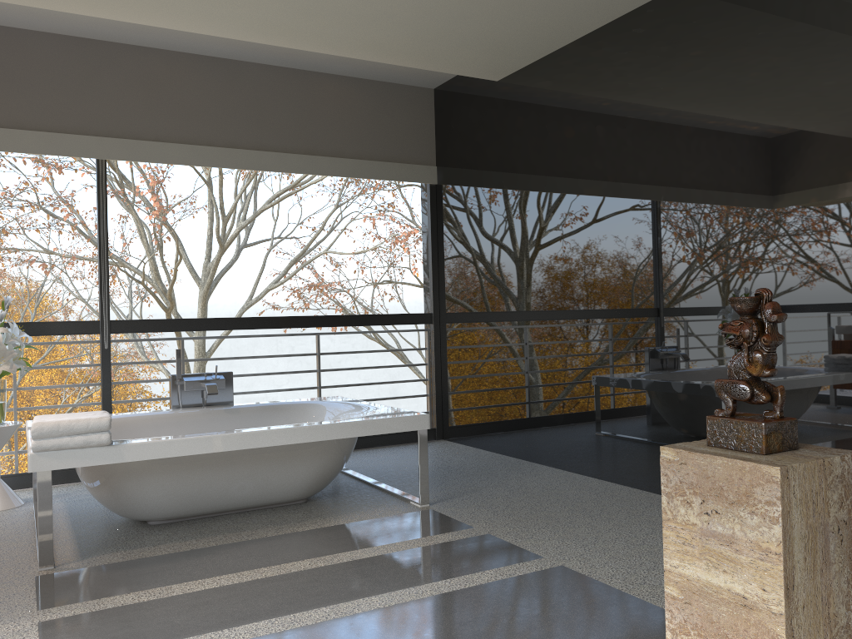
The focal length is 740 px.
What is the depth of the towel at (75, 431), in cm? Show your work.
Edges: (30, 434), (110, 427)
Physical size ≈ 36.4 cm
Apparent size = √((110 − 30)² + (434 − 427)²) = 80 px
Distance from the camera = focal length × physical size ÷ apparent size = 740 × 36.4 ÷ 80 = 336.7 cm
